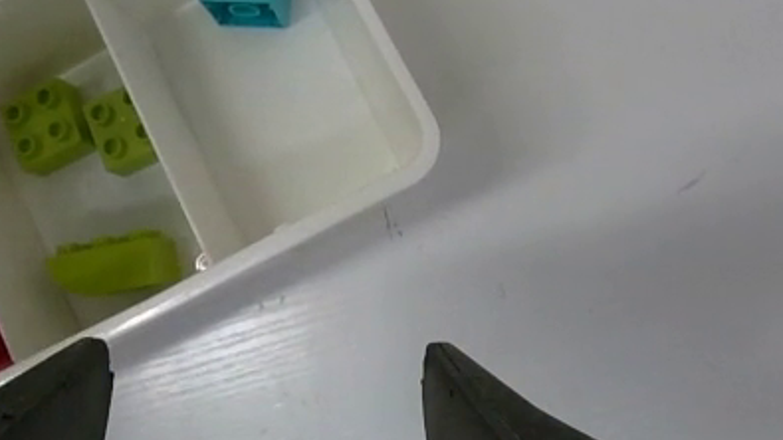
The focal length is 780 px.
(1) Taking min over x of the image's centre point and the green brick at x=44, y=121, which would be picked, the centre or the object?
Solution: the object
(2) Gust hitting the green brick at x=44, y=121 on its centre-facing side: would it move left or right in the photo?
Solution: left
